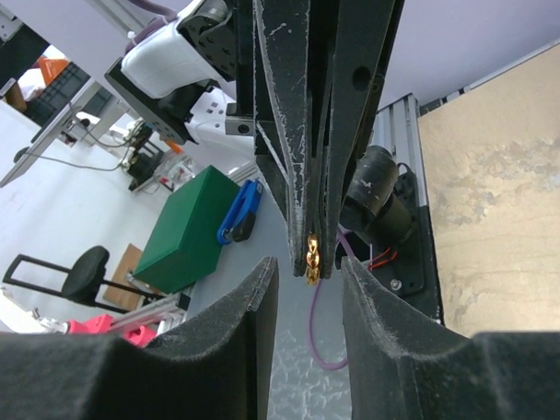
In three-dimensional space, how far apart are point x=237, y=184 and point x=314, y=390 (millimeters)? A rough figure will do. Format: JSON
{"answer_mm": 524}
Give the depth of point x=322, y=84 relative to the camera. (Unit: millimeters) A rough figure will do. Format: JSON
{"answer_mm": 160}
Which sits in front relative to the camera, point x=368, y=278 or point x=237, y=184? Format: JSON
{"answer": "point x=368, y=278"}
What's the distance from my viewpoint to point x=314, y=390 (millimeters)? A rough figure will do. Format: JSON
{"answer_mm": 477}
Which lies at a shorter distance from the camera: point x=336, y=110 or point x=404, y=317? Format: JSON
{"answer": "point x=404, y=317"}
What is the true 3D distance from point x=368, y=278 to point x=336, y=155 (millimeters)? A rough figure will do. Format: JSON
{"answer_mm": 61}
